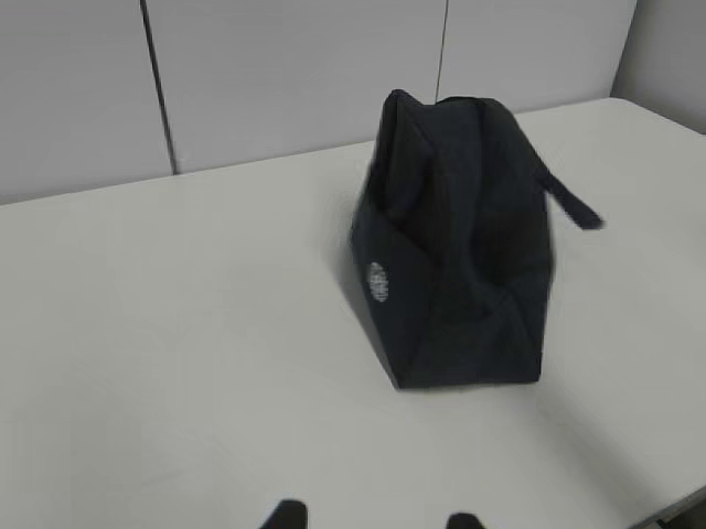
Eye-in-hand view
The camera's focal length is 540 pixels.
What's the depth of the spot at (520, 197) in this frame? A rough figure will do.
Its depth is about 16 inches.
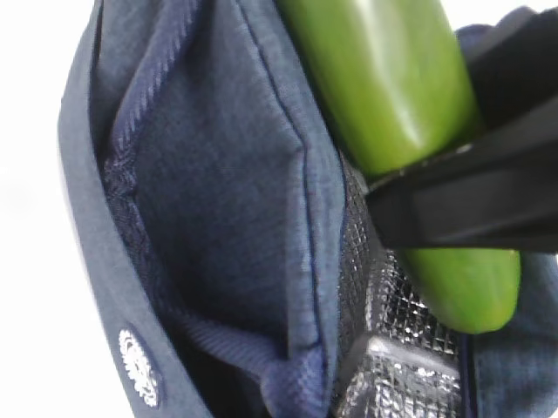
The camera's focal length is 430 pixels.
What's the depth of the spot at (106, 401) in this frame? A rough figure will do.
Its depth is about 9 inches.
